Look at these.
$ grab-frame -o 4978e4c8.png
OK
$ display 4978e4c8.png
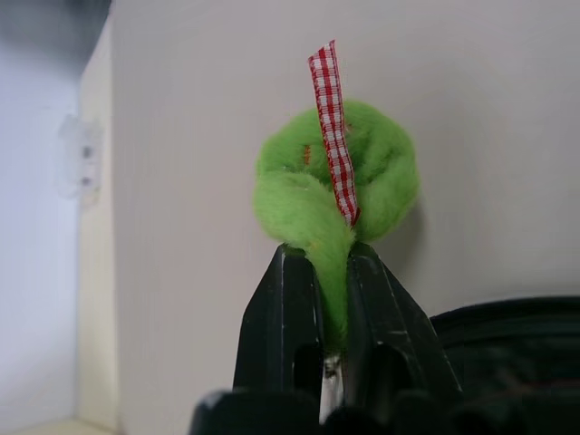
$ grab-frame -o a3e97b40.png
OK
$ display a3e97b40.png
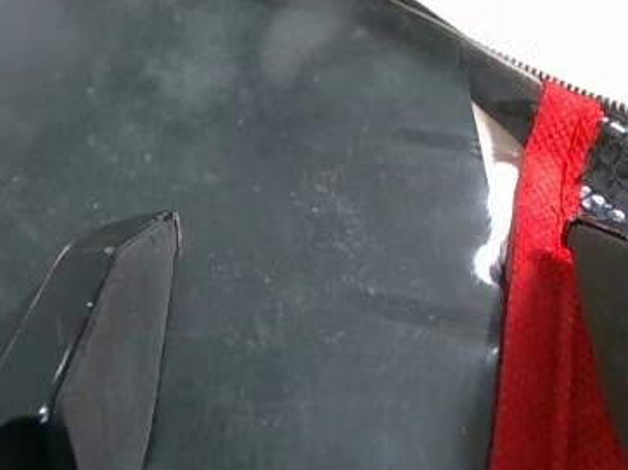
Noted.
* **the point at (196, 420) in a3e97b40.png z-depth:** 9.6 centimeters
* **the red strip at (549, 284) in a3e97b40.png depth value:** 10.7 centimeters
